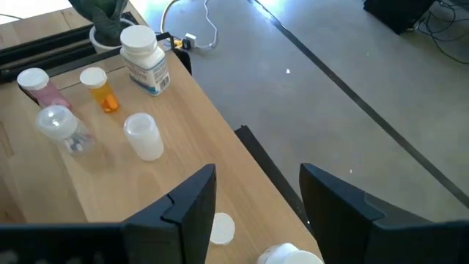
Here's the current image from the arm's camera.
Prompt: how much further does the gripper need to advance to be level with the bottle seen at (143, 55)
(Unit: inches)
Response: Approximately 7.8in.

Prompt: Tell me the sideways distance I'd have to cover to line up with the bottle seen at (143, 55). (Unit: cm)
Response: Best guess: 12.4cm left.

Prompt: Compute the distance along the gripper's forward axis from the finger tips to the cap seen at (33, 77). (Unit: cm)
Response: 16.5cm along the approach axis.

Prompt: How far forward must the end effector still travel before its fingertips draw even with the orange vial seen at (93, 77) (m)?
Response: 0.176m more.

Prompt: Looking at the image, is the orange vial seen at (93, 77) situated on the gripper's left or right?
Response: Left, as far as I can tell.

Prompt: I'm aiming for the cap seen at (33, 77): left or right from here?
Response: Pretty sure it's left.

